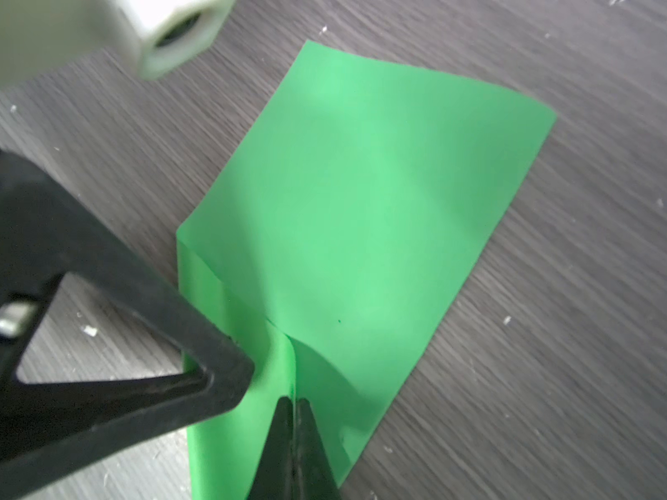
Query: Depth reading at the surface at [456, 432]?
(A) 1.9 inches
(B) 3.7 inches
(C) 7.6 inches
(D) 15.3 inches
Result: B
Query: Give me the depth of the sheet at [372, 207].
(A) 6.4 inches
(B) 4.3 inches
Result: B
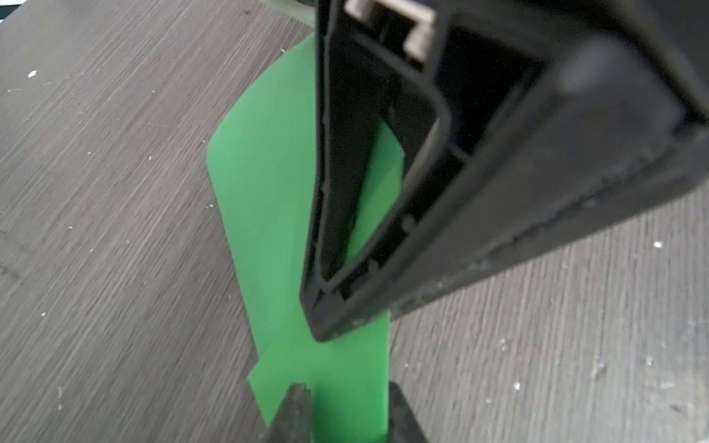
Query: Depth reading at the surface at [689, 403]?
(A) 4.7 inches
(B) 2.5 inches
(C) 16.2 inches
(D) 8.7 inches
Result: A
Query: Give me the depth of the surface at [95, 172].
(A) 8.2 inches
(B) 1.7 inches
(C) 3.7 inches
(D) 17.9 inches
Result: A
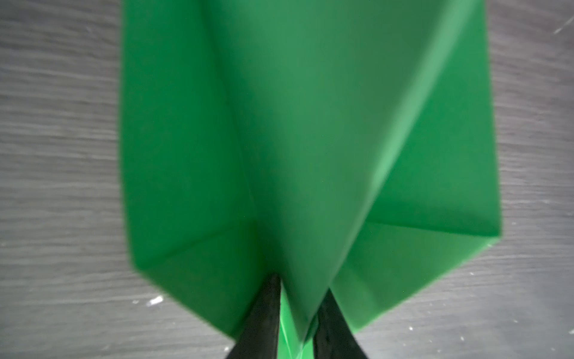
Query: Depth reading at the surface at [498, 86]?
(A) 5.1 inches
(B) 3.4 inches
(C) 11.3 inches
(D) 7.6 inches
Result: B
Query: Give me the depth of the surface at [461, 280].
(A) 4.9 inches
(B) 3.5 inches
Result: A
